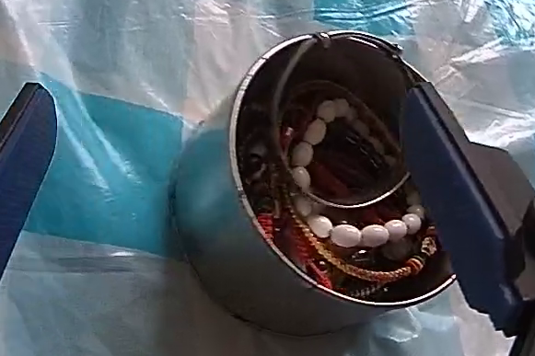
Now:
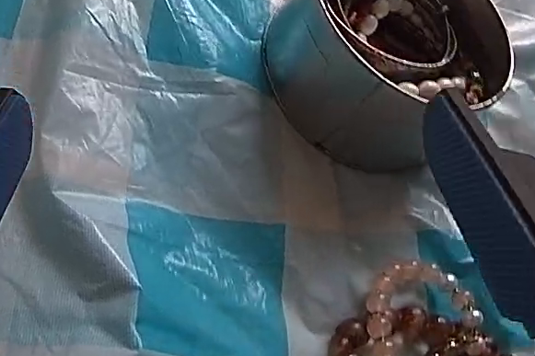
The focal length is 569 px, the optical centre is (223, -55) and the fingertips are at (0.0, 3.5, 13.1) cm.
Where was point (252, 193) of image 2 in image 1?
out of view
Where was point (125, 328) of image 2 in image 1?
out of view
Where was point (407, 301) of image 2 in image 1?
out of view
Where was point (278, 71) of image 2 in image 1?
[190, 225]
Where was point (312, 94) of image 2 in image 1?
[233, 256]
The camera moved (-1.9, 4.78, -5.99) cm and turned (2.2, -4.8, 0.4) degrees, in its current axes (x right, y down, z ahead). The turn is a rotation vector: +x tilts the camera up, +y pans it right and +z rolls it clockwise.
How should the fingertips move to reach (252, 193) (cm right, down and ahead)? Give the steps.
Same point in image 1: out of view, so can't triangulate
Depth by eye: about 18.2 cm
Right of the camera: about 1.0 cm
Down from the camera: about 8.5 cm
Offset = (right, down, depth) - fingertips = (1.0, 8.5, 18.2) - (0.0, 3.5, 13.1) = (1.0, 5.0, 5.1) cm
If I closed now, would that point be between the fingertips? no
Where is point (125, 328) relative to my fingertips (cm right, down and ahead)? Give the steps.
Same point in image 1: out of view, so can't triangulate
Depth by eye: about 12.2 cm
Right of the camera: about -2.6 cm
Down from the camera: about 10.0 cm
Offset = (right, down, depth) - fingertips = (-2.6, 10.0, 12.2) - (0.0, 3.5, 13.1) = (-2.6, 6.5, -0.9) cm
If I closed now, would that point be between the fingertips? no
